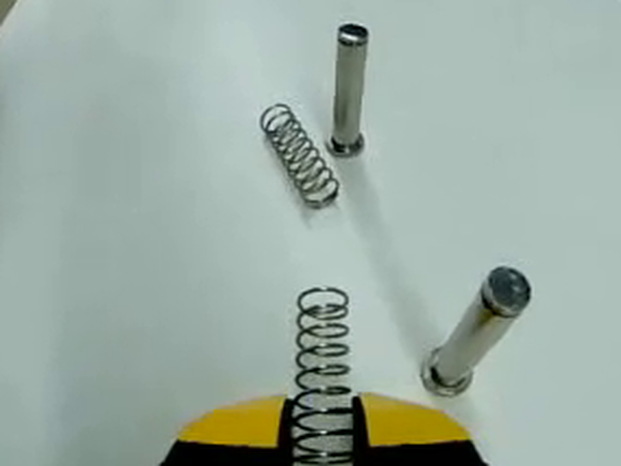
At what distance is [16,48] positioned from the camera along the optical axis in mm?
268

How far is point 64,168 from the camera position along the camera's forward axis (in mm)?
196

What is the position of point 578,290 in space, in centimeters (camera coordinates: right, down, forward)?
(10.4, 2.5, 15.7)

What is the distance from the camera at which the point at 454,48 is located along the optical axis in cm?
25.3

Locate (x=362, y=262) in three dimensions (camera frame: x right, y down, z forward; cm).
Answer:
(1.9, 1.1, 16.8)

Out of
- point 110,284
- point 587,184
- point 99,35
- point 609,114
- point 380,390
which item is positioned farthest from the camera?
point 99,35

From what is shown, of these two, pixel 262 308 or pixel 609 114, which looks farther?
pixel 609 114

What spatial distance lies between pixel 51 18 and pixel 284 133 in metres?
0.250

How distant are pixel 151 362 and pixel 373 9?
0.254m

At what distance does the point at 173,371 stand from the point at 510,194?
15.2cm

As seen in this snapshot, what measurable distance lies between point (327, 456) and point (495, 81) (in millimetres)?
210

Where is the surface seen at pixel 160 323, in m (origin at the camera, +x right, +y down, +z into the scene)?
(-0.052, 0.032, 0.153)

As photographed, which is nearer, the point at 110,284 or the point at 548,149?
the point at 110,284

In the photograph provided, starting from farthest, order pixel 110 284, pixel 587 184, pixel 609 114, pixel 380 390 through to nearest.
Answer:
pixel 609 114 > pixel 587 184 > pixel 110 284 > pixel 380 390

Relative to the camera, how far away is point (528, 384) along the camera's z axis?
13.8 cm

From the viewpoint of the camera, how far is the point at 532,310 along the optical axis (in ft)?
0.505

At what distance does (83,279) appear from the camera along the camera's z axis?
16.2 centimetres

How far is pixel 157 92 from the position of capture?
22.8 cm

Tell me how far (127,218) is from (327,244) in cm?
8.2

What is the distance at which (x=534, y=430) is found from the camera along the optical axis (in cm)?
12.8

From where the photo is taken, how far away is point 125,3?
0.298 metres

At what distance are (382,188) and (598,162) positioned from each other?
116mm
